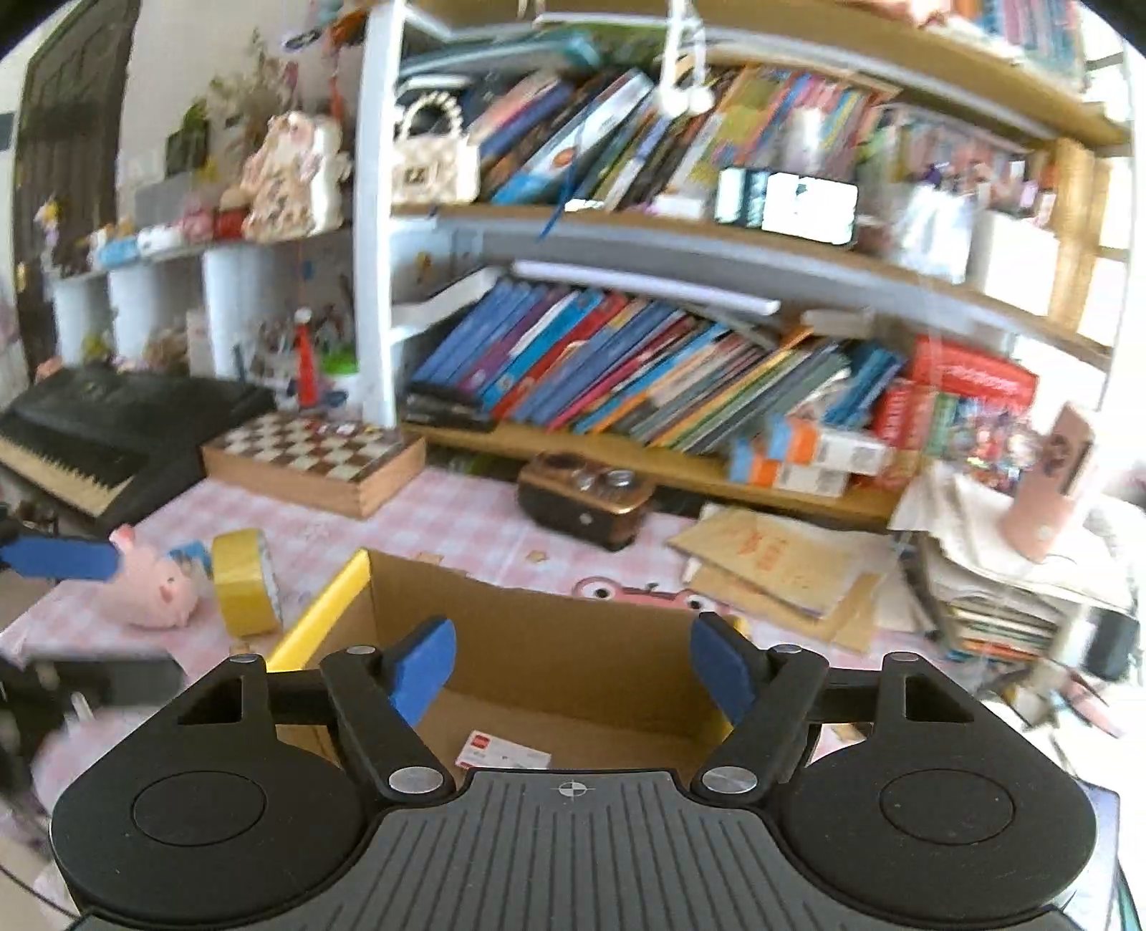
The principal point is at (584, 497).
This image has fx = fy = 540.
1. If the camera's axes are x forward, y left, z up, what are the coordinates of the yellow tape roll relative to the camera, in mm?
(352, 255, -65)
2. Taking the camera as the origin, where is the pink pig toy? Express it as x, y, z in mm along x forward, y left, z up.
(348, 360, -75)
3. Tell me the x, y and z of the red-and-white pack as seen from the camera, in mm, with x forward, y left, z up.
(309, 47, -162)
